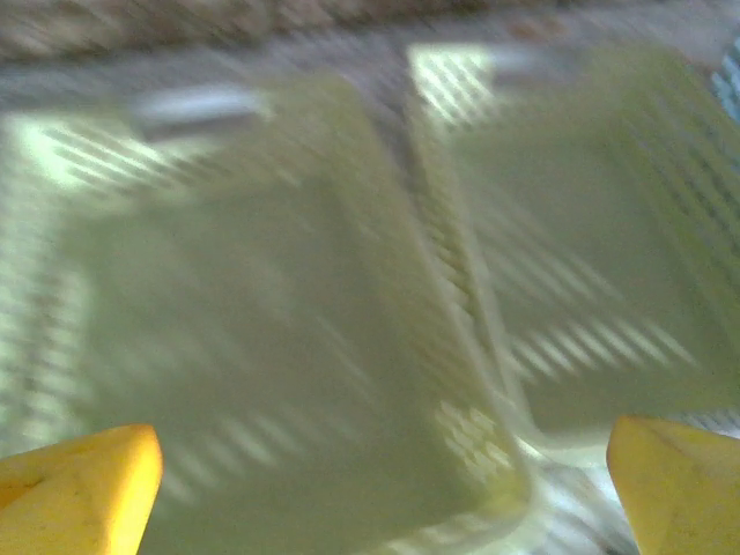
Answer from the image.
Input: Distance from camera to the point at [361, 291]: does it exceed 8.9 inches? Reply YES or NO.
Output: YES.
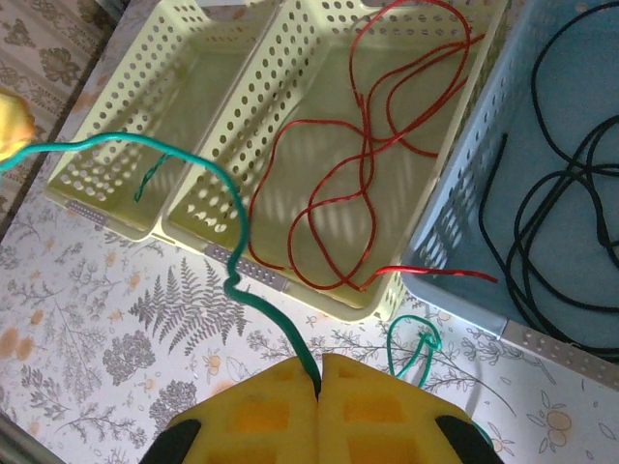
Input: Distance from camera to the point at [243, 31]: does it exceed 40 inches? Reply YES or NO.
Output: NO.
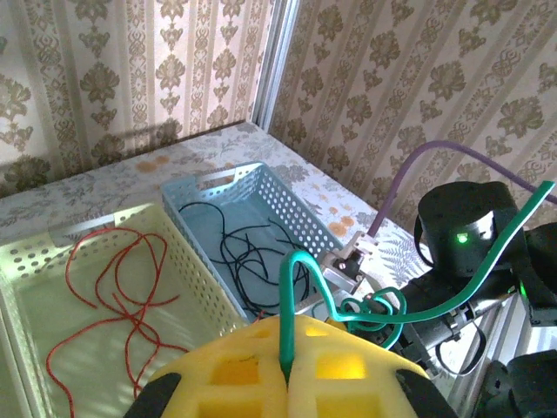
Input: Distance from camera to the point at [300, 230]: does it exceed 50 inches? Reply YES or NO.
Output: NO.
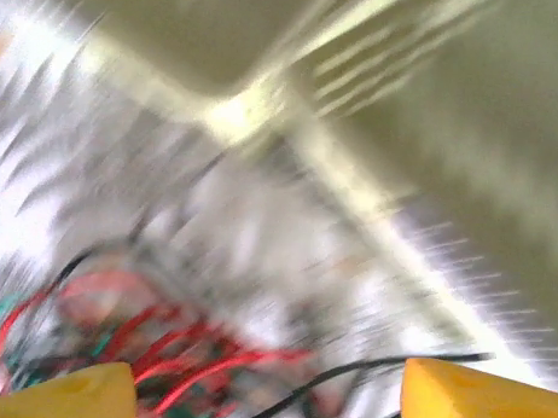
Input: Distance from camera to the point at [204, 308]: does it exceed 5 inches? Reply YES or NO.
Output: YES.
